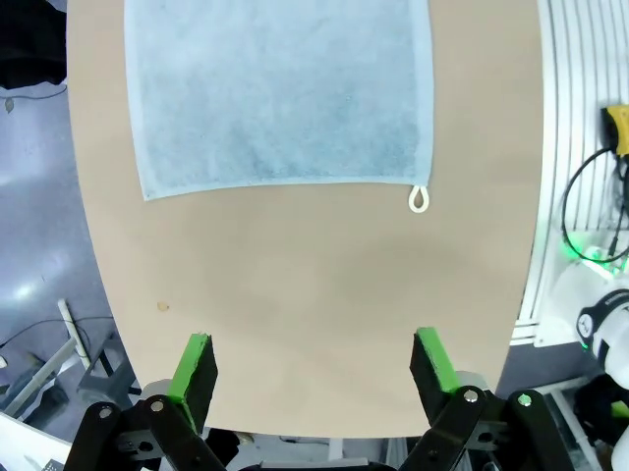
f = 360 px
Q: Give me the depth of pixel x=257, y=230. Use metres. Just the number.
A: 0.419
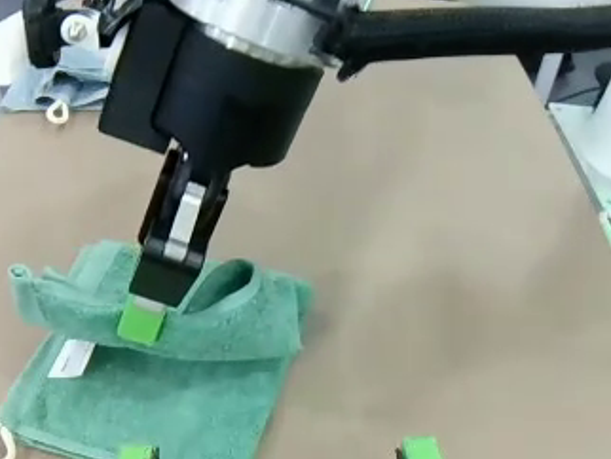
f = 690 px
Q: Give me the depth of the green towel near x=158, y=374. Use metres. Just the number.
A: 0.460
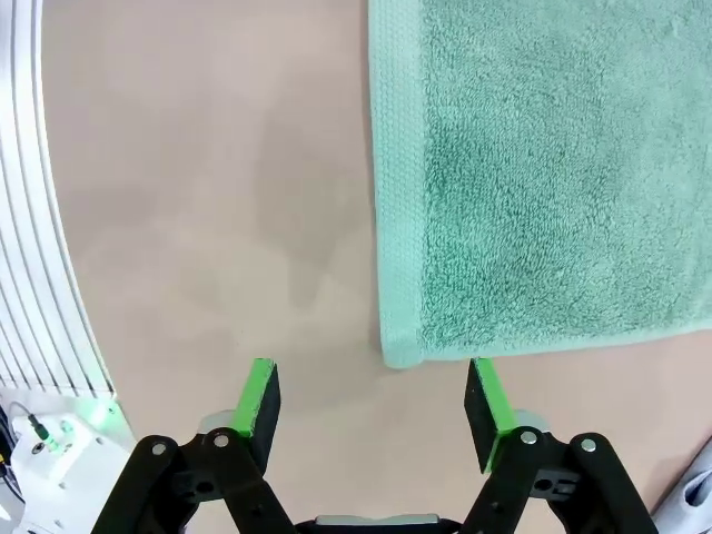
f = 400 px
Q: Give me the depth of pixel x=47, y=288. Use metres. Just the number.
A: 0.319
